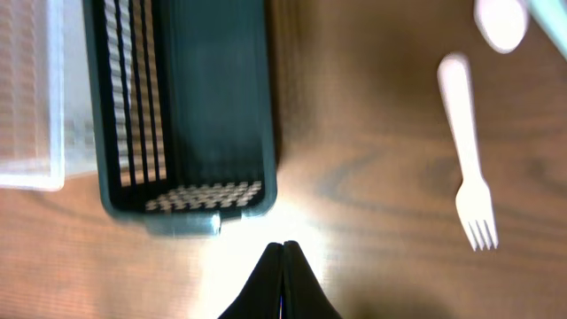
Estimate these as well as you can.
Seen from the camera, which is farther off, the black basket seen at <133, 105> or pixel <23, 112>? Pixel <23, 112>.
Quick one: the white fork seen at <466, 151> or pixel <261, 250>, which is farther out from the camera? Pixel <261, 250>.
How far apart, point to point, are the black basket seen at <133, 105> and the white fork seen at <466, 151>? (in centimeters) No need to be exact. 29 cm.
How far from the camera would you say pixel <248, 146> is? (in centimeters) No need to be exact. 28 cm.
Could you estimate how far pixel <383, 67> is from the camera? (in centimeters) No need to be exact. 25 cm.
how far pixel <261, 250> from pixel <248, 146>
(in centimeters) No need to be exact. 10 cm.
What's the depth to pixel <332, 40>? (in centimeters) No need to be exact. 26 cm.
